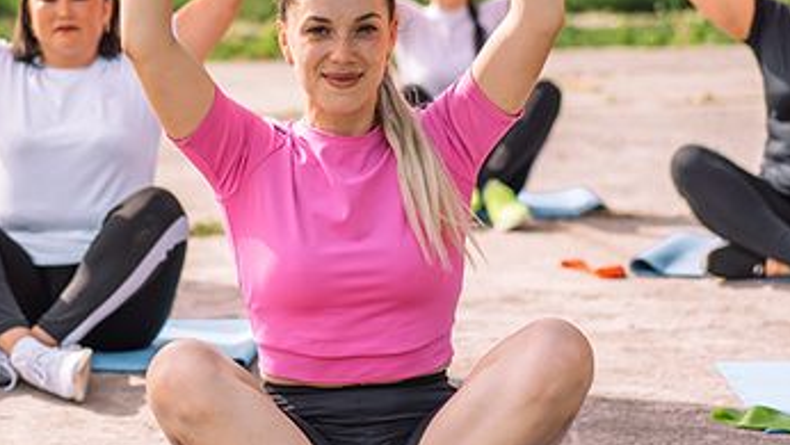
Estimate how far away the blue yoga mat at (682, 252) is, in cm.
663.7
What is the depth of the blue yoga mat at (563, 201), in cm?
800.8
